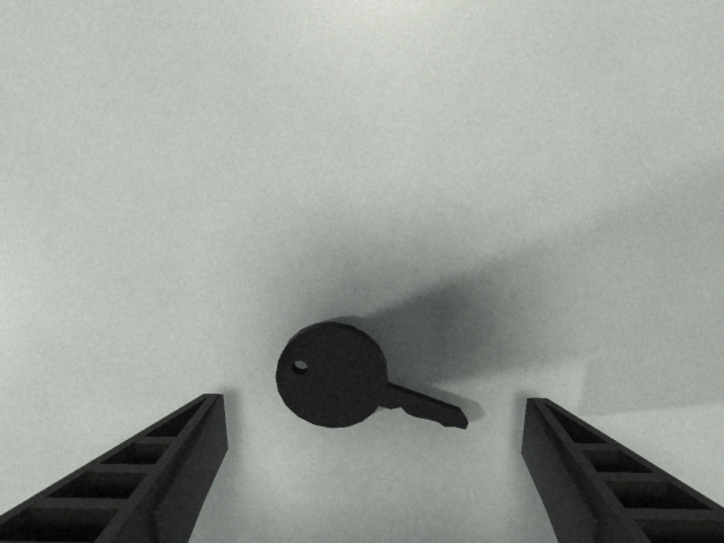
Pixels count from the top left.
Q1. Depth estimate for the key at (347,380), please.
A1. 0.123 metres

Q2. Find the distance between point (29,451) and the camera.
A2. 0.139 metres

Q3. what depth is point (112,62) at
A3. 0.108 metres

